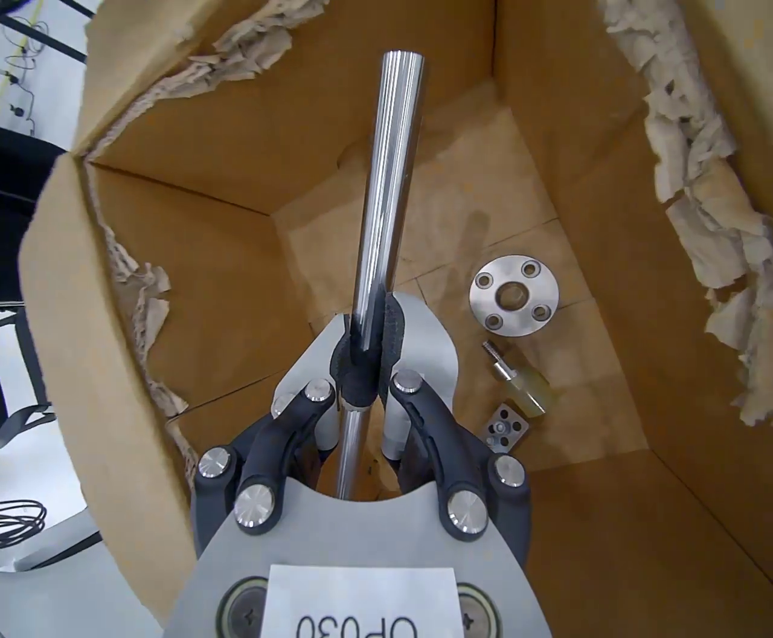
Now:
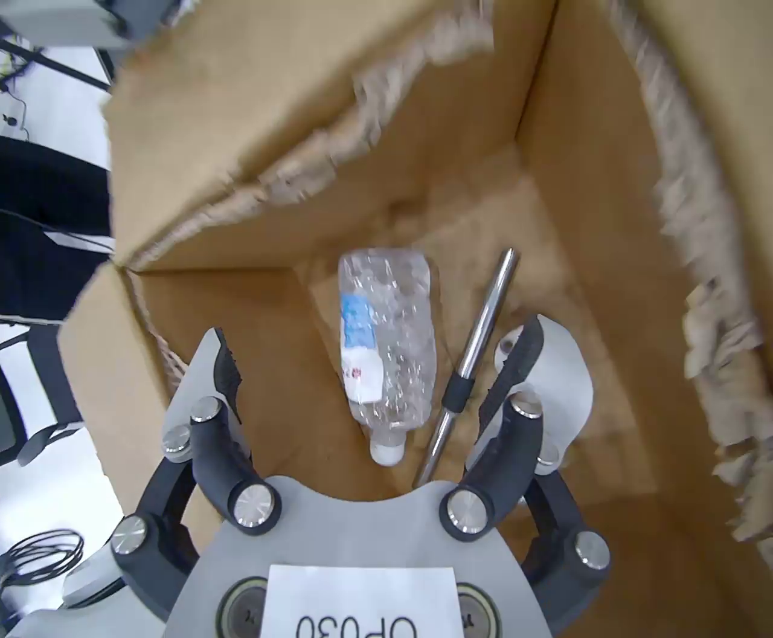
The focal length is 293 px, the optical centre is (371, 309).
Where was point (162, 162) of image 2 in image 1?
[126, 47]
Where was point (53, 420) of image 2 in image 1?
[34, 401]
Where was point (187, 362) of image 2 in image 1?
[135, 257]
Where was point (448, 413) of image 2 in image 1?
hidden
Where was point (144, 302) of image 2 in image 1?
[96, 191]
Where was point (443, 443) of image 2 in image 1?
hidden
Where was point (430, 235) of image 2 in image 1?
hidden
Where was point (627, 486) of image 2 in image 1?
[615, 439]
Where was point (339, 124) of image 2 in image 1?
out of view
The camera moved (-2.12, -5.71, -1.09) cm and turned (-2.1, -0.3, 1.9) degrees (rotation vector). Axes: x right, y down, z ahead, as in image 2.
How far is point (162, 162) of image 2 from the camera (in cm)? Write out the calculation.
In image 1: (126, 47)
Lens distortion: too large to triangulate
Estimated depth ~ 13.4 cm
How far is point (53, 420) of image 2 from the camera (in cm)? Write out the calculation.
In image 1: (34, 401)
Lens distortion: too large to triangulate
Estimated depth ~ 73.7 cm
